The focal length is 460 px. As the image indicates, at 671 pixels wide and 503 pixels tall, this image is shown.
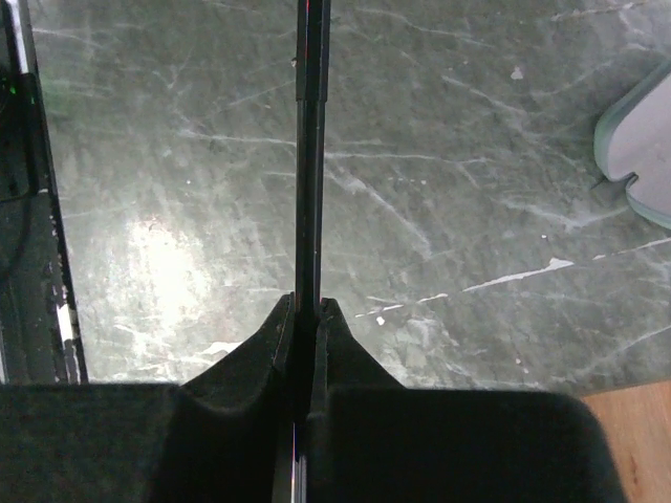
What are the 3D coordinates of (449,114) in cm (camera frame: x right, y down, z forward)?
(10.3, -12.5, 41.6)

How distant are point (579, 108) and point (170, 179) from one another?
1.242 ft

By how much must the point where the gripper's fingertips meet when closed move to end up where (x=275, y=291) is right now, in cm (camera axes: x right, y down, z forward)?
(-4.4, 1.7, 24.6)

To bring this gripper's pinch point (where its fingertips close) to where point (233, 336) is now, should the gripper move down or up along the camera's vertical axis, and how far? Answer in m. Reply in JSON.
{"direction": "down", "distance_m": 0.055}

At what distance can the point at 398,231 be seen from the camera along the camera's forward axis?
0.403 metres

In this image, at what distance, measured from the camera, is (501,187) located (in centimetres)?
40.9

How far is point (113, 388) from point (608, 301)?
1.461 ft

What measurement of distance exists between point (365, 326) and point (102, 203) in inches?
10.17

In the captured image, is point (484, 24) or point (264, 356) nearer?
point (264, 356)

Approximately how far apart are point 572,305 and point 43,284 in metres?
0.463

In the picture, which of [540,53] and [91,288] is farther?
[540,53]

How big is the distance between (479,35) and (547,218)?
183 mm

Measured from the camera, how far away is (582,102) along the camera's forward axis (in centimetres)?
41.9

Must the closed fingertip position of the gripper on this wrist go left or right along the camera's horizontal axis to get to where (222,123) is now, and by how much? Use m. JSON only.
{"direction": "left", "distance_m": 0.095}

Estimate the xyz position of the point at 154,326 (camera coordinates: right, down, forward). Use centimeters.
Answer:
(-15.7, 6.5, 39.0)

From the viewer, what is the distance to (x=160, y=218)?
0.401 metres

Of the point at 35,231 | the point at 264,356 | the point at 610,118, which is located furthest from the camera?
the point at 35,231

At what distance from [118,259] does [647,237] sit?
46.8 centimetres

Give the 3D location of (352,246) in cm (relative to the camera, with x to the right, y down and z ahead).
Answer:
(1.5, -0.4, 40.0)

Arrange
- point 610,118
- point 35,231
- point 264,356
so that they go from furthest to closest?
point 35,231 → point 610,118 → point 264,356

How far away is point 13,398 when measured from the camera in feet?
0.107

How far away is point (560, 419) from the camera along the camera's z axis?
32 mm

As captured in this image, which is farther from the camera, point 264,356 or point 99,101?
point 99,101

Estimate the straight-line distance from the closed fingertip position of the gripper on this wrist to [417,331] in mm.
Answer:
261

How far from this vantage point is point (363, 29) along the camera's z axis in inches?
16.73

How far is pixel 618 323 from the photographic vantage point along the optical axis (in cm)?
39.6

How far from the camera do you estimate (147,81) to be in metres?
0.417
